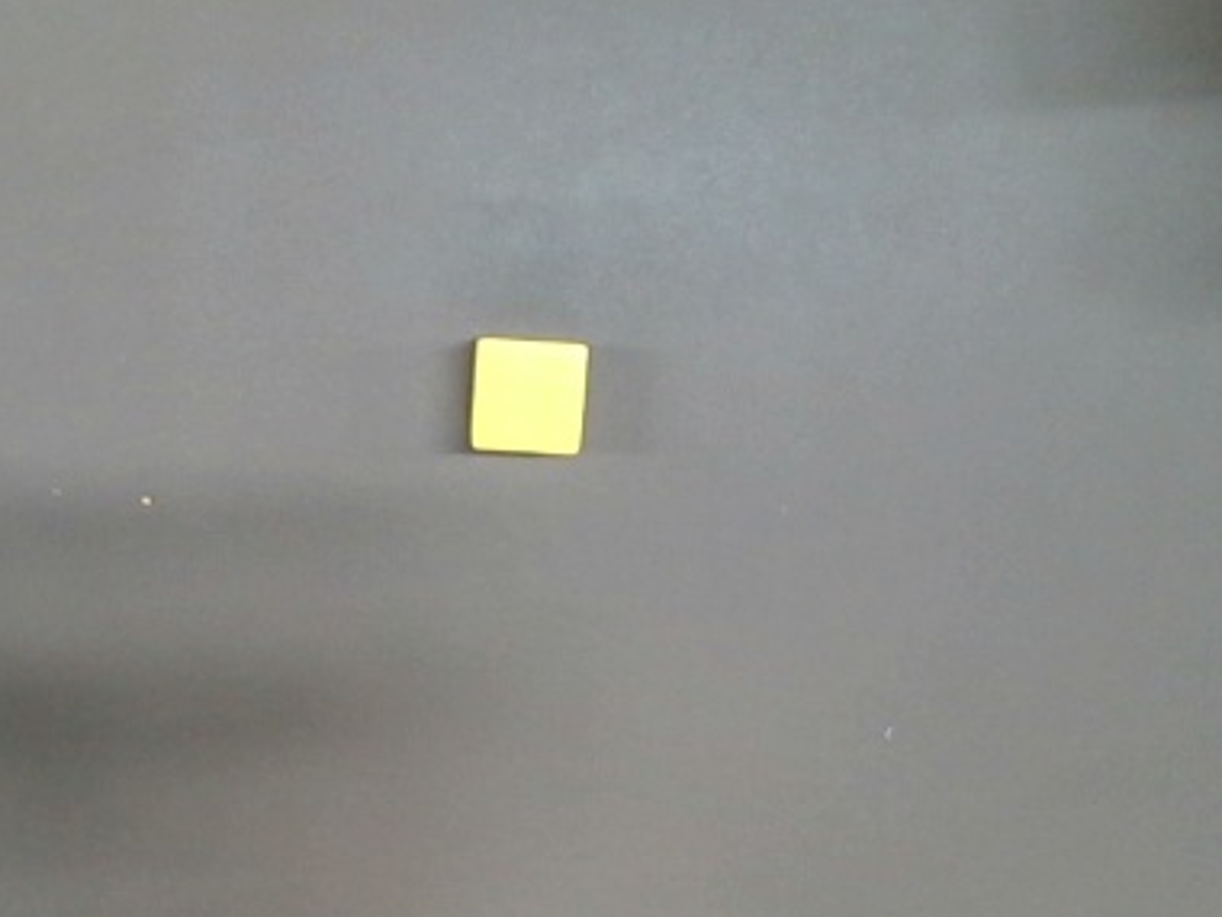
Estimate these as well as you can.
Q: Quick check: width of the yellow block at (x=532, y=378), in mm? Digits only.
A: 50
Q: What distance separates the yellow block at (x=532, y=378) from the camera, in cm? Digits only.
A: 55.8
